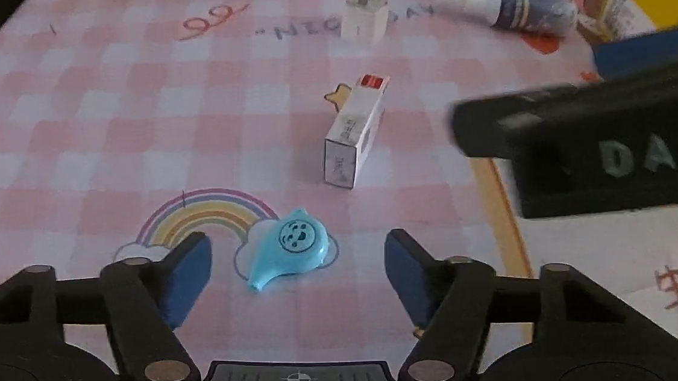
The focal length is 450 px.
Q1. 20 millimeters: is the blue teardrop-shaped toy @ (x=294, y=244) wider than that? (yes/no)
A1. Yes.

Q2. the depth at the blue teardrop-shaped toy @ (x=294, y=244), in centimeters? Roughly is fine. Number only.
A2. 18

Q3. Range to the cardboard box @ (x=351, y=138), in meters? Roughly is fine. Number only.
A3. 0.20

